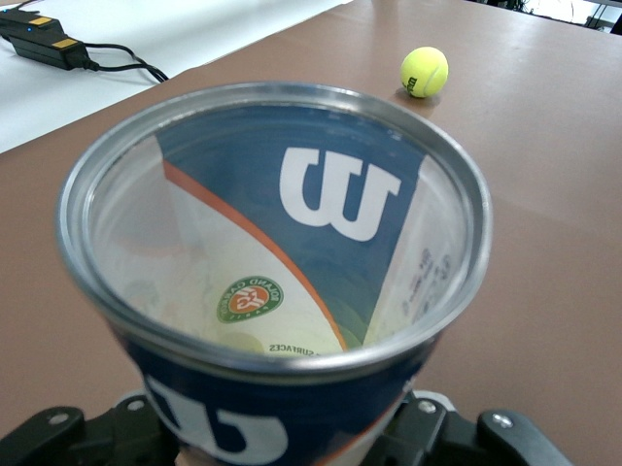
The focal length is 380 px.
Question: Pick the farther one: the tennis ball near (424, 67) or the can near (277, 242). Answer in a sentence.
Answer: Of the tennis ball near (424, 67) and the can near (277, 242), the more distant from the viewpoint is the tennis ball.

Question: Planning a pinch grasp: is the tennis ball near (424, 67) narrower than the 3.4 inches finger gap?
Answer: yep

